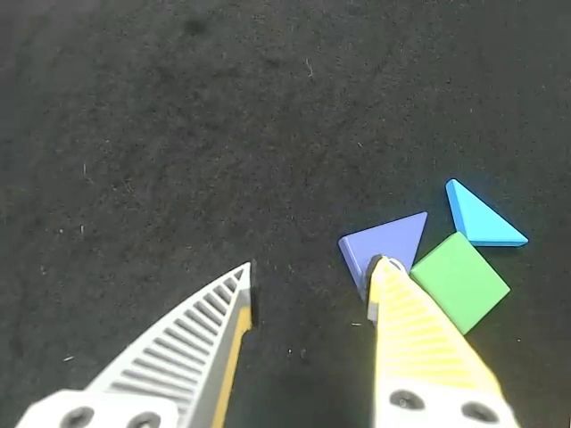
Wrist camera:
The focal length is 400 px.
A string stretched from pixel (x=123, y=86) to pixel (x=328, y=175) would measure 11.2 cm.
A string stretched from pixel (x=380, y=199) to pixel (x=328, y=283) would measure 5.3 cm.
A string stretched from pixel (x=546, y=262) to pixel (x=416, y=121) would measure 9.8 cm.
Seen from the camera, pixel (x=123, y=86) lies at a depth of 20.5 cm.
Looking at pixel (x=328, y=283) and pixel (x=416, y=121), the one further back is pixel (x=416, y=121).
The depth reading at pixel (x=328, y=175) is 20.5 cm.
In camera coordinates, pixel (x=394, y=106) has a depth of 23.0 cm.
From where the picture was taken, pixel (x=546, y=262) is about 20.6 cm away.
